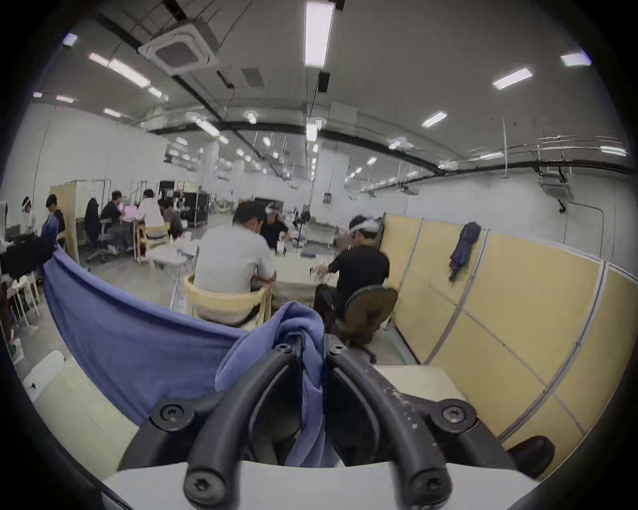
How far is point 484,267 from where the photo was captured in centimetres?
103.2

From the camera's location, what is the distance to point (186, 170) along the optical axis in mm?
5628

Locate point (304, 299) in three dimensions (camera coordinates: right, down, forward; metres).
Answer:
(-0.148, 0.450, 1.858)

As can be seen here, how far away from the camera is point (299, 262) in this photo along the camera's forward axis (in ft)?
7.99

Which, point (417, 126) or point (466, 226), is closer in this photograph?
point (466, 226)

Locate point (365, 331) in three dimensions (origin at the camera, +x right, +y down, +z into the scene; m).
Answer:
(0.363, 0.603, 1.378)

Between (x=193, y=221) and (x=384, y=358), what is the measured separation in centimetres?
650.4

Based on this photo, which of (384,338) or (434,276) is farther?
(384,338)

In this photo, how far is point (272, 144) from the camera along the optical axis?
6.36 m

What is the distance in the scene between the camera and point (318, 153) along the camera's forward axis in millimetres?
5889

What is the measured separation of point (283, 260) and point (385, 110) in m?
6.26

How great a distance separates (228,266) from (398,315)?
1.94m

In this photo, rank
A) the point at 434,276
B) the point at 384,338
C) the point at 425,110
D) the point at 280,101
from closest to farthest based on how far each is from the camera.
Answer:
1. the point at 434,276
2. the point at 384,338
3. the point at 425,110
4. the point at 280,101

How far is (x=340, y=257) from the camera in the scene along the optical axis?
1.40m

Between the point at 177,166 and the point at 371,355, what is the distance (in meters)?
8.43

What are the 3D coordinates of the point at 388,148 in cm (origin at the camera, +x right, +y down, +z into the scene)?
(228.5, -351.8, 527.3)

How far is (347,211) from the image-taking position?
638.8 cm

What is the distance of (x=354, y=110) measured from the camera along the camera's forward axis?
5.30 metres

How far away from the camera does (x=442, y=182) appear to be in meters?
6.47

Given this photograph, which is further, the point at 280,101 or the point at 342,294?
the point at 280,101

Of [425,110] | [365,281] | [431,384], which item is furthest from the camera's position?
[425,110]

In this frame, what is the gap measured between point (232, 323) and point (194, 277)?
1.192 ft

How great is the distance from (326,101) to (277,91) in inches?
69.73
